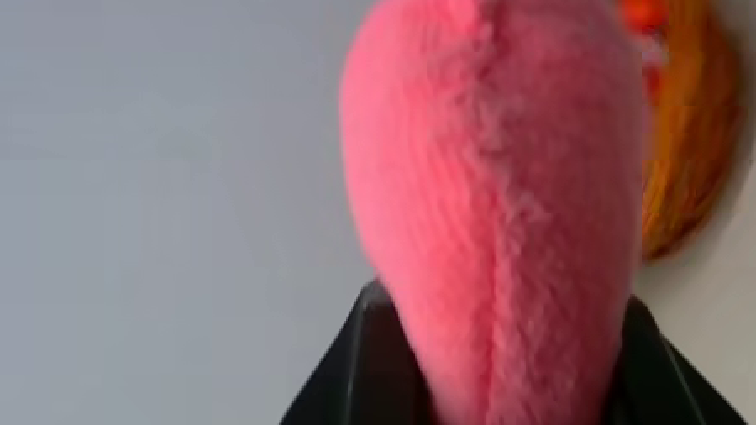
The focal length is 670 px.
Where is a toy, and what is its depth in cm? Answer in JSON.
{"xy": [498, 257], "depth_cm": 6.0}
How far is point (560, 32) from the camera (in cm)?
6.3
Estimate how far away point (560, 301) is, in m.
0.061
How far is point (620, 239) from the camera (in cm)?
6.4
